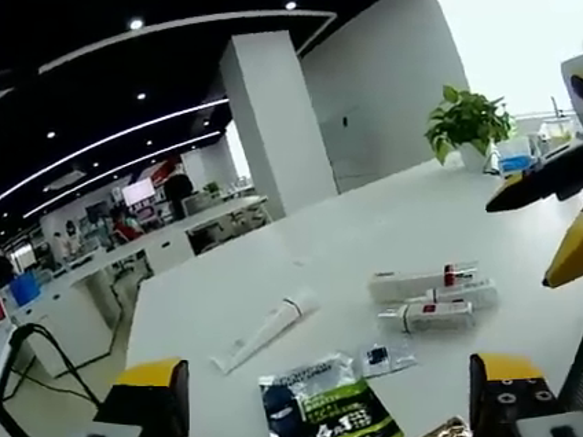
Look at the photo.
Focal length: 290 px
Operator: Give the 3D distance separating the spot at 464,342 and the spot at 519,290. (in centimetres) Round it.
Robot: 12 cm
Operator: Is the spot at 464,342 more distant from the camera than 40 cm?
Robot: no
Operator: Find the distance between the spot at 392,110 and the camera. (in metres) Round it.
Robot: 2.87 m
